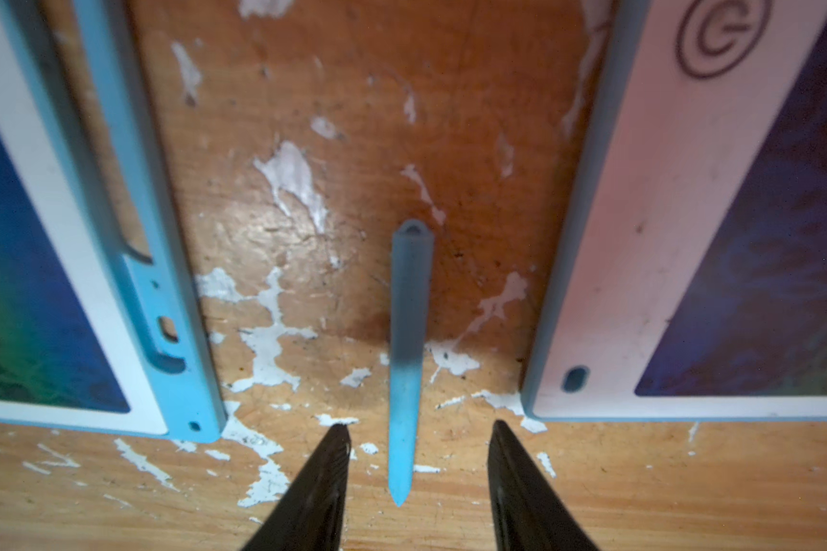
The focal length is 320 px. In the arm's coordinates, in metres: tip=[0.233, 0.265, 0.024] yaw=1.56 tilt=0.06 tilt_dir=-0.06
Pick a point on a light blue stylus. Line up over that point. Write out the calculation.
Light blue stylus: at (412, 240)
Where the gripper would land: (424, 410)
Gap right in the image ≈ -0.003 m
Gap up in the image ≈ 0.060 m
Image right, in the arm's axes = (cos(yaw), sin(yaw)) = (cos(1.56), sin(1.56)) = (0.011, 1.000)
Image up, in the arm's axes = (-sin(yaw), cos(yaw)) = (-1.000, 0.011)
Move = gap right * image right + gap up * image up = -0.003 * (0.011, 1.000) + 0.060 * (-1.000, 0.011) = (-0.060, -0.002) m
New position = tip + move = (0.233, 0.265) + (-0.060, -0.002) = (0.173, 0.263) m
Distance to move = sqrt((-0.060)^2 + (-0.002)^2) = 0.060 m
Already lined up (within 0.02 m)? 0.060 >= 0.02, so no
